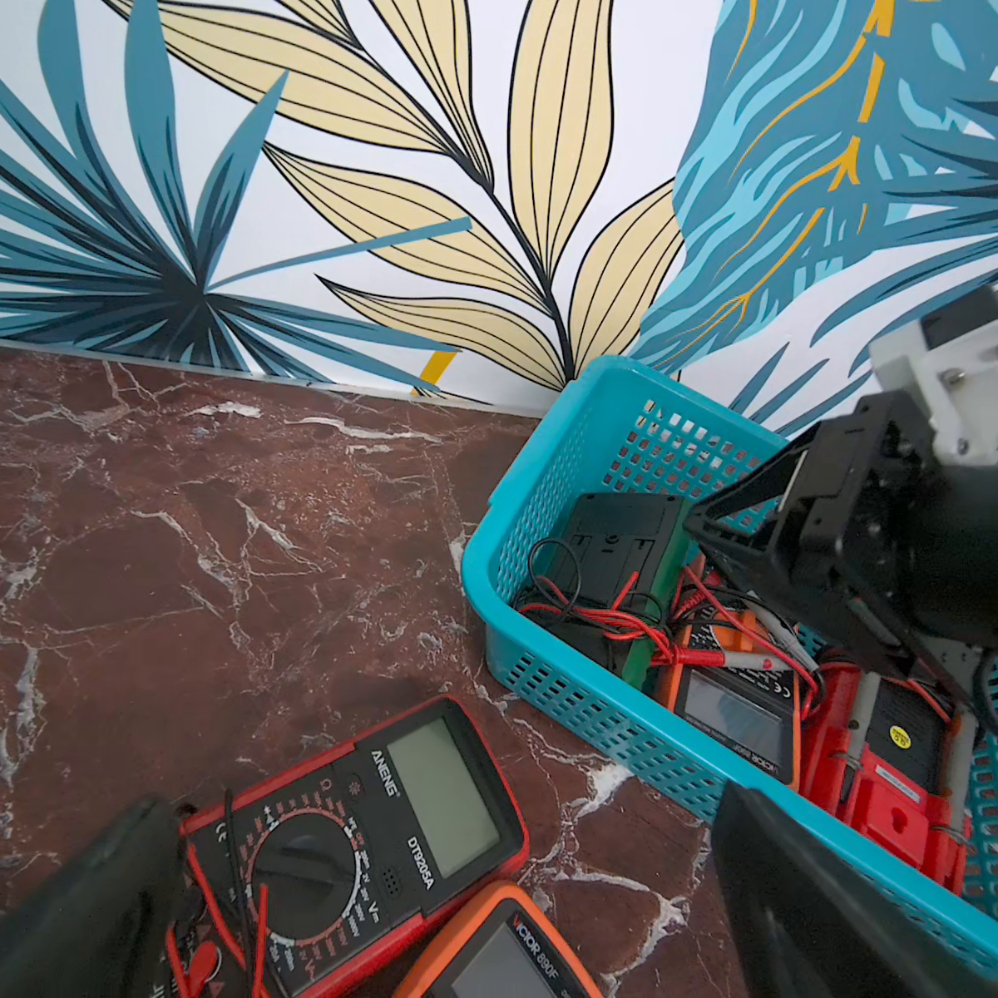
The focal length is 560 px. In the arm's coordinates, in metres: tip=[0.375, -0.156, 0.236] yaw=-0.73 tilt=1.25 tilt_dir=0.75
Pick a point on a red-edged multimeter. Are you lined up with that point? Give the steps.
Red-edged multimeter: pixel (430, 805)
Spot straight below the gripper: (324, 961)
Gap right in the picture ≈ 0.042 m
Gap up in the picture ≈ 0.058 m
Picture right, in the arm's axes = (cos(yaw), sin(yaw)) = (cos(-0.73), sin(-0.73)) = (0.745, -0.667)
Picture up, in the arm's axes = (-sin(yaw), cos(yaw)) = (0.667, 0.745)
Move = gap right × picture right + gap up × picture up = 0.042 × (0.745, -0.667) + 0.058 × (0.667, 0.745) = (0.070, 0.015) m
New position = tip + move = (0.375, -0.156) + (0.070, 0.015) = (0.445, -0.141) m
Distance to move = √(0.070² + 0.015²) = 0.072 m
Lined up (within 0.02 m)? 0.072 ≥ 0.02, so no
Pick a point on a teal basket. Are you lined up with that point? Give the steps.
Teal basket: pixel (566, 409)
Spot straight below the gripper: (324, 961)
Gap right in the picture ≈ 0.111 m
Gap up in the picture ≈ 0.270 m
Picture right, in the arm's axes = (cos(yaw), sin(yaw)) = (cos(-0.73), sin(-0.73)) = (0.745, -0.667)
Picture up, in the arm's axes = (-sin(yaw), cos(yaw)) = (0.667, 0.745)
Move = gap right × picture right + gap up × picture up = 0.111 × (0.745, -0.667) + 0.270 × (0.667, 0.745) = (0.263, 0.127) m
New position = tip + move = (0.375, -0.156) + (0.263, 0.127) = (0.638, -0.029) m
Distance to move = √(0.263² + 0.127²) = 0.292 m
Lined up (within 0.02 m)? 0.292 ≥ 0.02, so no
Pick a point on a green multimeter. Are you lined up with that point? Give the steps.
Green multimeter: pixel (610, 543)
Spot straight below the gripper: (324, 961)
Gap right in the picture ≈ 0.164 m
Gap up in the picture ≈ 0.222 m
Picture right, in the arm's axes = (cos(yaw), sin(yaw)) = (cos(-0.73), sin(-0.73)) = (0.745, -0.667)
Picture up, in the arm's axes = (-sin(yaw), cos(yaw)) = (0.667, 0.745)
Move = gap right × picture right + gap up × picture up = 0.164 × (0.745, -0.667) + 0.222 × (0.667, 0.745) = (0.270, 0.056) m
New position = tip + move = (0.375, -0.156) + (0.270, 0.056) = (0.645, -0.100) m
Distance to move = √(0.270² + 0.056²) = 0.276 m
Lined up (within 0.02 m)? 0.276 ≥ 0.02, so no
